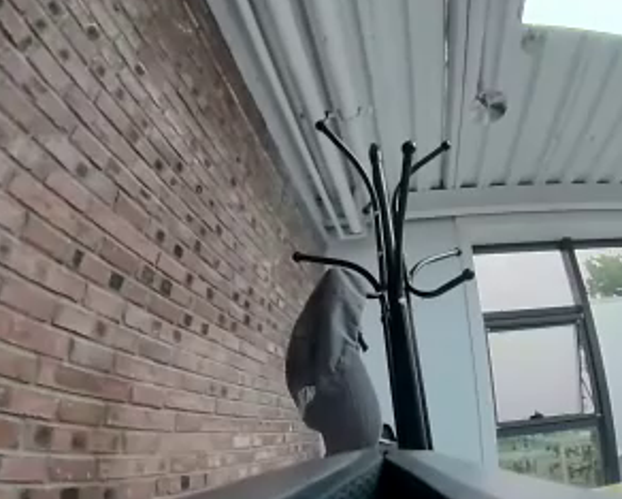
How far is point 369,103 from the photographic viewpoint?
1928mm

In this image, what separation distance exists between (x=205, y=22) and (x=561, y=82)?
6.324 ft

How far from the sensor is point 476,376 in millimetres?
1779

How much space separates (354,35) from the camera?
156.2 centimetres

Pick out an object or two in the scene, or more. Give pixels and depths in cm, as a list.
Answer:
- garment (329, 372): 35.7 cm
- stand (397, 318): 50.6 cm

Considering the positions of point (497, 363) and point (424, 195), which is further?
point (424, 195)

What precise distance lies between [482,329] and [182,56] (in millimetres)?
2177

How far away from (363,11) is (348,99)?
482 mm

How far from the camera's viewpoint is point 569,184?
7.188 ft

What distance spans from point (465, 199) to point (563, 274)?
3.589 ft

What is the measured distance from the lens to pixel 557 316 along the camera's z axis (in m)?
2.043

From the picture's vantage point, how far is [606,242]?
7.193 feet

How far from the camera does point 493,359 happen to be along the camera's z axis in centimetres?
209.6

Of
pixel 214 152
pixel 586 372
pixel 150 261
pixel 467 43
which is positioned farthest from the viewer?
pixel 586 372

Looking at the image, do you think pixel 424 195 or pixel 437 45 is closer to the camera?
pixel 437 45

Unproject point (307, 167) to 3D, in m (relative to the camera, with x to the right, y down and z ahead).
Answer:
(-0.026, -0.480, 1.902)

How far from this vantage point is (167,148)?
94.6 cm

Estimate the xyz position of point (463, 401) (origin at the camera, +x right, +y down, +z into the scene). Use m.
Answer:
(0.946, 0.965, 1.727)
